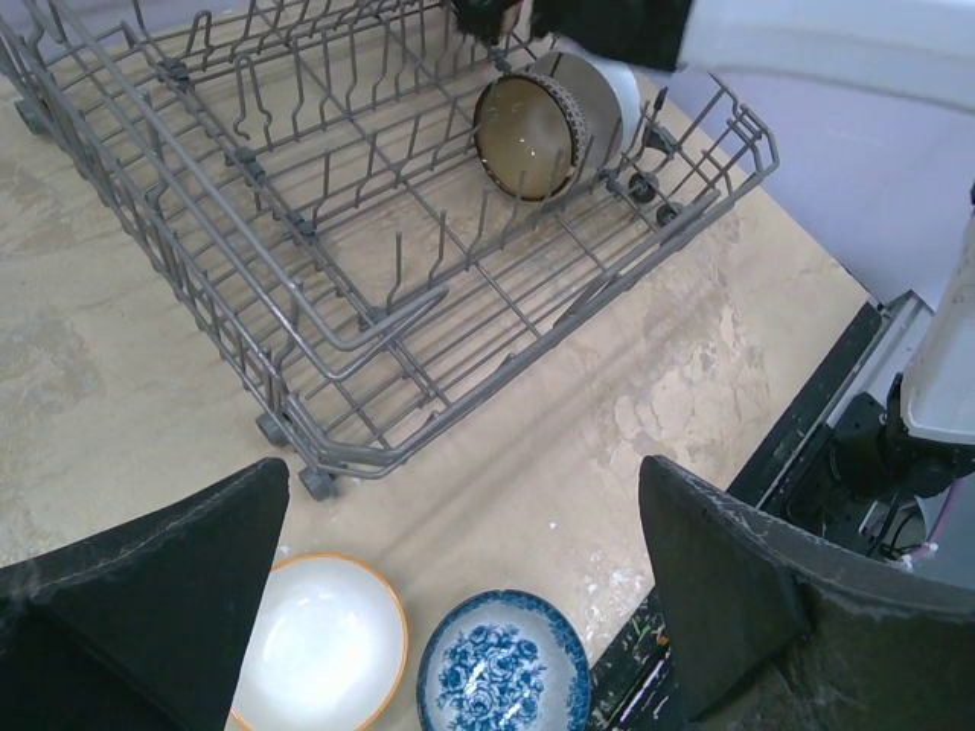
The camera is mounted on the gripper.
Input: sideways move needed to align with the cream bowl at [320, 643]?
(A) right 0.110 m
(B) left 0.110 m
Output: (B) left 0.110 m
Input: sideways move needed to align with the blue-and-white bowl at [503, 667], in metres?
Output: right 0.015 m
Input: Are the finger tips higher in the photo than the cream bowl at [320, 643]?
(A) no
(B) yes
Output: (B) yes
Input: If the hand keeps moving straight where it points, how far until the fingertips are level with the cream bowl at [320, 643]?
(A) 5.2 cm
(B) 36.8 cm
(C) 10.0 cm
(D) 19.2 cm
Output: (A) 5.2 cm
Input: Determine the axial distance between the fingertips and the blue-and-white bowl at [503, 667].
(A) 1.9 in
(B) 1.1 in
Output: (A) 1.9 in
